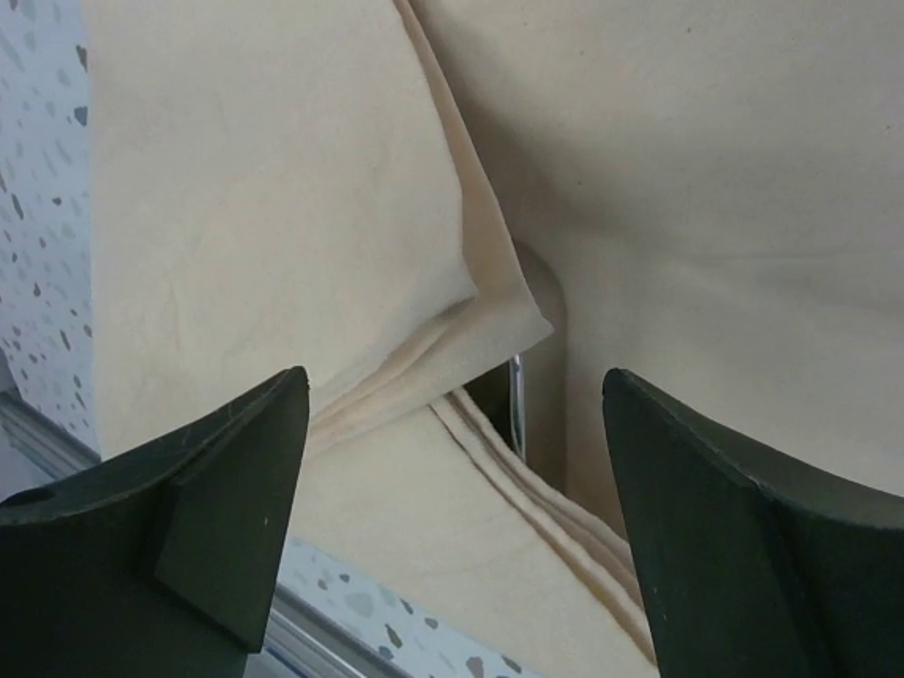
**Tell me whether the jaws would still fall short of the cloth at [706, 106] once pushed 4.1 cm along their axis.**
yes

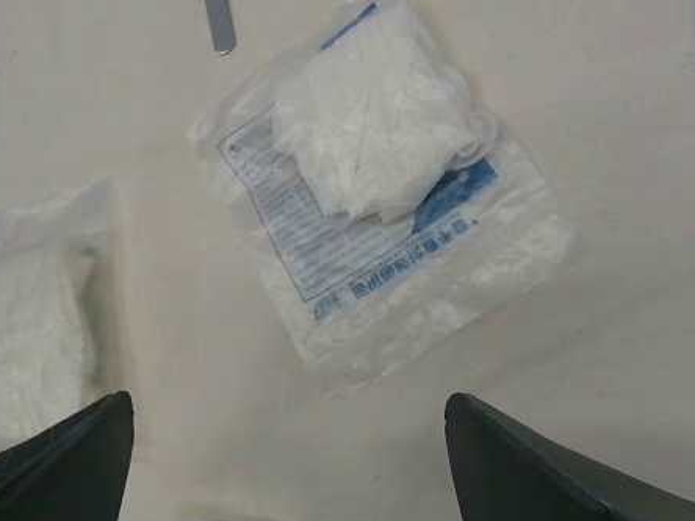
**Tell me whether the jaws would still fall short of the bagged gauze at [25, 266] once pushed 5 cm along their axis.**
yes

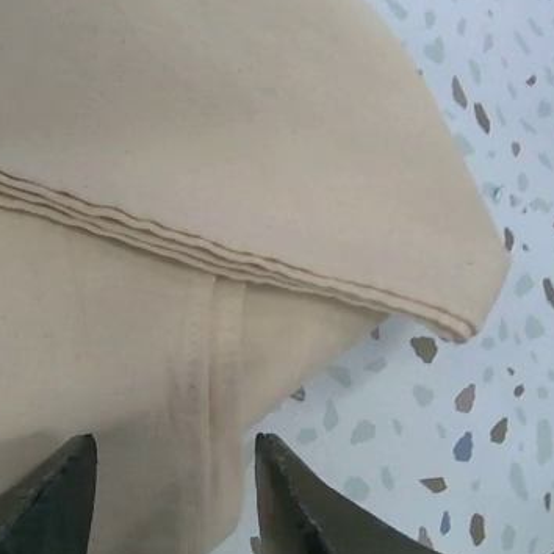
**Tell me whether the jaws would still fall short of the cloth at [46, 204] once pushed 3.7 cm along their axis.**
yes

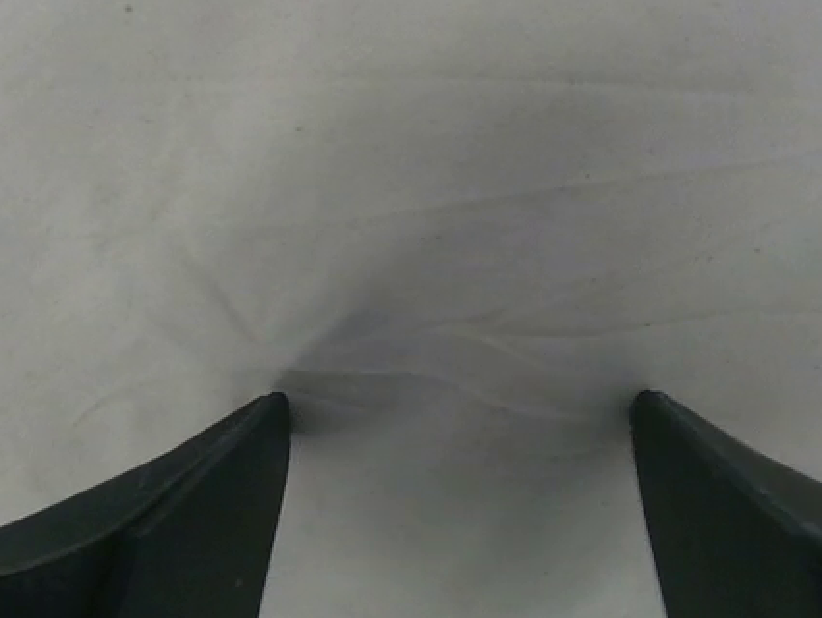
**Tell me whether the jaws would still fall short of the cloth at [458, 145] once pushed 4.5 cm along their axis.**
no

